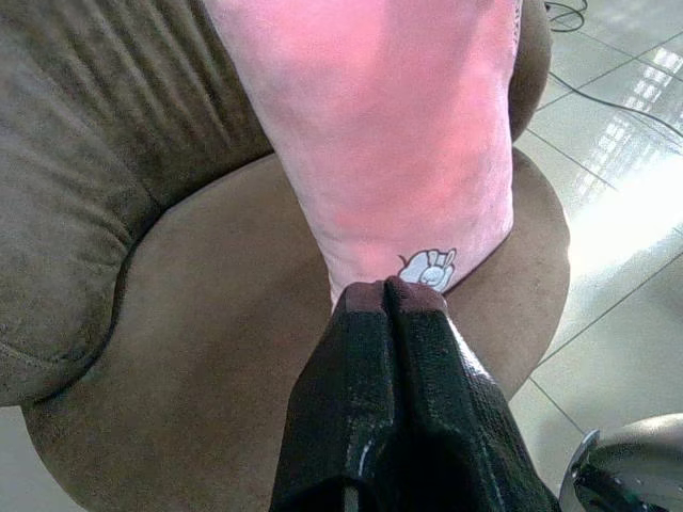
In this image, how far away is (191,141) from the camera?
0.587m

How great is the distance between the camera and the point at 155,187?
59.1 cm

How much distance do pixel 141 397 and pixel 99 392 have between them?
0.052 meters

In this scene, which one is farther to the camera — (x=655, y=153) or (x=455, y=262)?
(x=655, y=153)

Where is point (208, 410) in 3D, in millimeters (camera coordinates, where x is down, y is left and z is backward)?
(156, 143, -444)

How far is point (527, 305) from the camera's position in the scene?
0.521 metres

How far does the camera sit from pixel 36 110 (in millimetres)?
454

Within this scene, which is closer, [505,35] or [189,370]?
[505,35]

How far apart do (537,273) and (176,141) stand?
0.501 metres

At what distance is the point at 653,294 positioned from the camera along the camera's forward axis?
3.063 ft

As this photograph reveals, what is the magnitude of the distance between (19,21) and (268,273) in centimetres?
36.7

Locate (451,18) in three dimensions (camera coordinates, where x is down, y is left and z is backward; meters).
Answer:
(-0.168, -0.073, -0.300)

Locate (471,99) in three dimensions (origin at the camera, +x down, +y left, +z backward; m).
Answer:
(-0.126, -0.098, -0.341)

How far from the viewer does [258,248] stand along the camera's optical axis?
1.811 feet

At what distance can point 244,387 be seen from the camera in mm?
452

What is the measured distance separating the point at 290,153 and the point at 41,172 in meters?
0.299

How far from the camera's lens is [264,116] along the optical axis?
33.5 centimetres

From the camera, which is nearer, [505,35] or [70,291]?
[505,35]

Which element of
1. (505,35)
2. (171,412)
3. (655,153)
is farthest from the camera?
(655,153)

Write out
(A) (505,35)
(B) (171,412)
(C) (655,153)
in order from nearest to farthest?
(A) (505,35)
(B) (171,412)
(C) (655,153)

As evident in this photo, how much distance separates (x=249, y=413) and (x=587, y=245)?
894 mm

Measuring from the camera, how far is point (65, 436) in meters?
0.455

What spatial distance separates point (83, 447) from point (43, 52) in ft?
1.377
